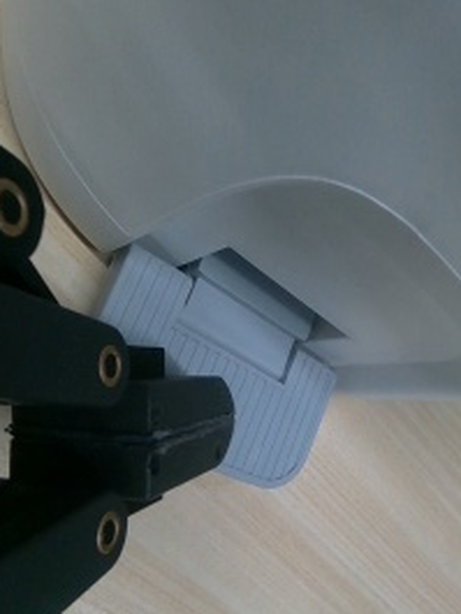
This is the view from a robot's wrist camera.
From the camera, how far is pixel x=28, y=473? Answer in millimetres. 75
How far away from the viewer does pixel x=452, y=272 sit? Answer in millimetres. 77
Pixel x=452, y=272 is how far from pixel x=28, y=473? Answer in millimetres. 72
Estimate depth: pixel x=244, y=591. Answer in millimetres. 132
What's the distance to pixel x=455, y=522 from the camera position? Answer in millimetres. 201
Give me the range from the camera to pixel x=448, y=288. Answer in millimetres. 82
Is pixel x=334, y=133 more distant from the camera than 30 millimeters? yes
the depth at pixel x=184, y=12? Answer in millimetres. 71
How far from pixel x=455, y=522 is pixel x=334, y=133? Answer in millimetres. 191
